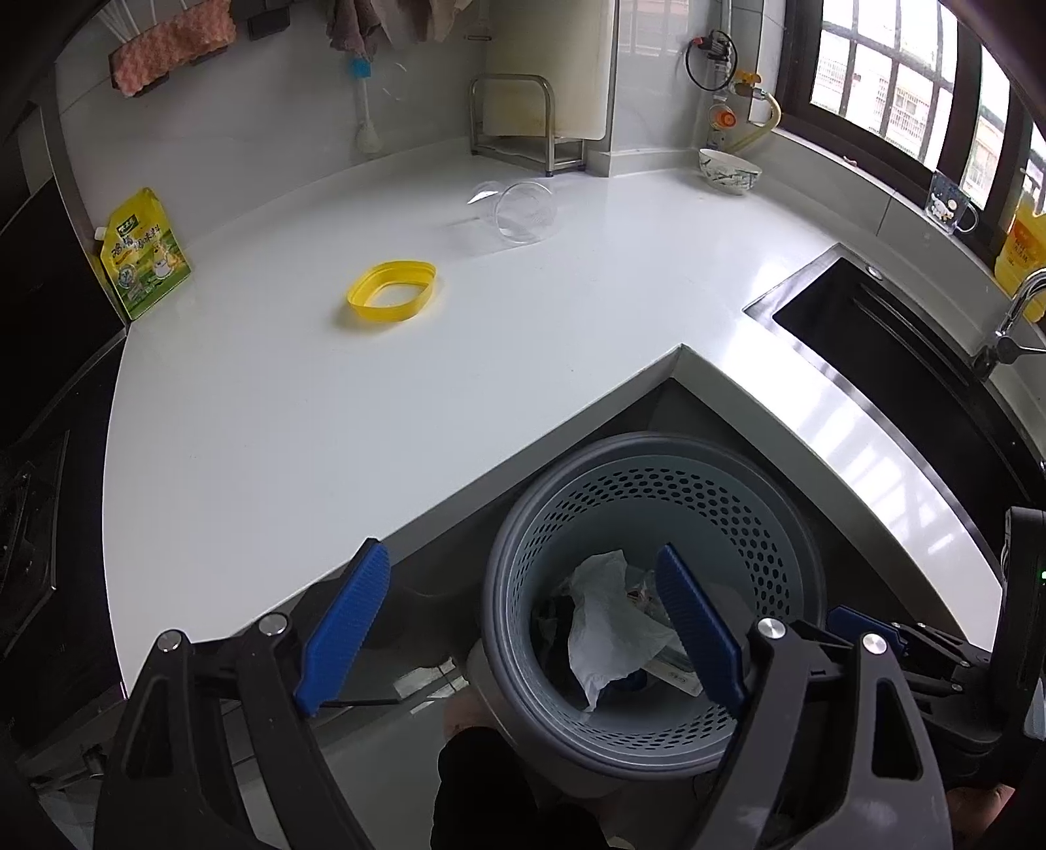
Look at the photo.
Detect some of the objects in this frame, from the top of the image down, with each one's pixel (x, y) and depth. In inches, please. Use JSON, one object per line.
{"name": "metal rack", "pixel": [553, 154], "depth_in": 19.2}
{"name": "white patterned bowl", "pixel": [728, 173], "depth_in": 19.4}
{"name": "yellow plastic lid", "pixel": [422, 274], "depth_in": 12.9}
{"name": "gray plastic basket", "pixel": [636, 494], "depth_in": 14.7}

